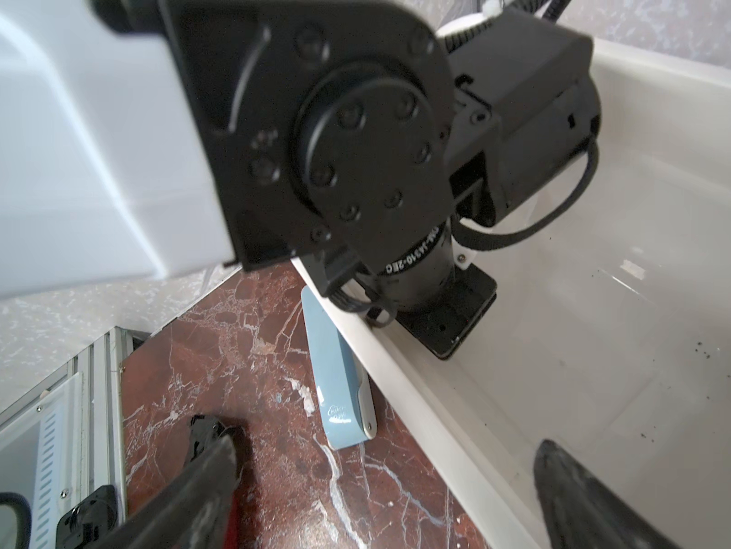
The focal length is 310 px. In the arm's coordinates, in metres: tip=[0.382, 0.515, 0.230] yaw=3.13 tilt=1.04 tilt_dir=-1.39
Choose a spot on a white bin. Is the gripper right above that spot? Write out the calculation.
White bin: at (645, 349)
Going straight down, the gripper lands at: (453, 465)
Gap right in the image ≈ 0.171 m
Gap up in the image ≈ 0.078 m
Image right, in the arm's axes = (cos(yaw), sin(yaw)) = (cos(3.13), sin(3.13)) = (-1.000, 0.012)
Image up, in the arm's axes = (-sin(yaw), cos(yaw)) = (-0.012, -1.000)
Move = gap right × image right + gap up × image up = 0.171 × (-1.000, 0.012) + 0.078 × (-0.012, -1.000) = (-0.172, -0.076) m
Target = tip + move = (0.382, 0.515) + (-0.172, -0.076) = (0.210, 0.439) m
Length of the move = √((-0.172)² + (-0.076)²) = 0.188 m
Lined up (within 0.02 m)? 0.188 ≥ 0.02, so no
